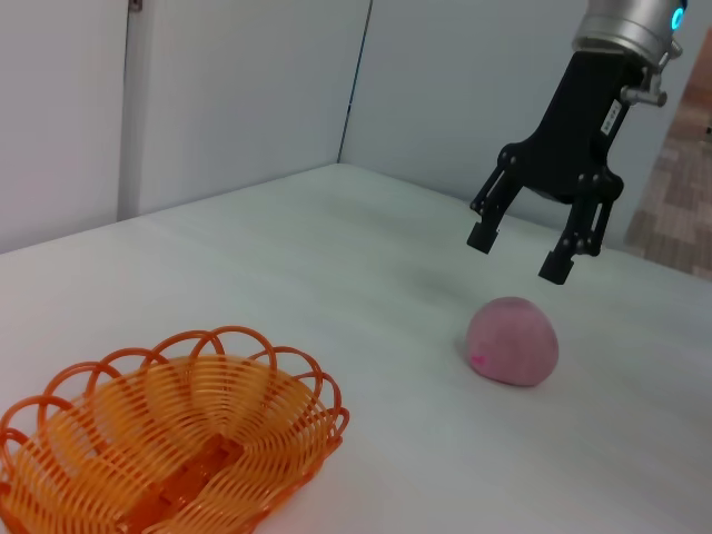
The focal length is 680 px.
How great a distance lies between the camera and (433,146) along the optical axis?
0.920m

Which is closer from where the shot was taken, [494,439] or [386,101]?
[494,439]

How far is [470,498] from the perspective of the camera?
0.371m

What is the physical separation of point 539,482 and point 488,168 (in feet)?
1.876

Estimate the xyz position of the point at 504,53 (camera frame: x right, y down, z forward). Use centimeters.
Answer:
(19.4, -26.9, 85.0)

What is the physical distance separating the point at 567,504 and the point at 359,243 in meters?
0.364

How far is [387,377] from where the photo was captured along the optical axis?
46.7 cm

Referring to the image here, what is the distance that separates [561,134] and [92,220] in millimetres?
394

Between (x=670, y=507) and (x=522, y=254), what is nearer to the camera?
(x=670, y=507)

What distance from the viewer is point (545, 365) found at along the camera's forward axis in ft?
1.573

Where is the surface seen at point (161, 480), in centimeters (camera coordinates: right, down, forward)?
(-8.4, 9.6, 31.0)

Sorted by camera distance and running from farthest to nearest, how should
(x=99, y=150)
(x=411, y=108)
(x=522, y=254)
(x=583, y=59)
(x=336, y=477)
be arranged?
(x=411, y=108) > (x=522, y=254) > (x=99, y=150) > (x=583, y=59) > (x=336, y=477)

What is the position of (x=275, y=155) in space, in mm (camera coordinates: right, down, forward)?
(-88, -138, 815)

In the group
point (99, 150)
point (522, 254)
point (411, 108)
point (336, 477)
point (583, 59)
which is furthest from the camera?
point (411, 108)

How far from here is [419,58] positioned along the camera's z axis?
892 mm

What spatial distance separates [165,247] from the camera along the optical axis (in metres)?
0.591

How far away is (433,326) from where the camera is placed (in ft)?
1.809

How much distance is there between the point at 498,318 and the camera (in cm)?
47.9

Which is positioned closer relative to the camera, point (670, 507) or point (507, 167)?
point (670, 507)

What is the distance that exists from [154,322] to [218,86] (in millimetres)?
297

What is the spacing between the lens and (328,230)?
70.8 centimetres

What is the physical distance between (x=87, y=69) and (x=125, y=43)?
0.042m

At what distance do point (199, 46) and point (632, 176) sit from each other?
53.7cm
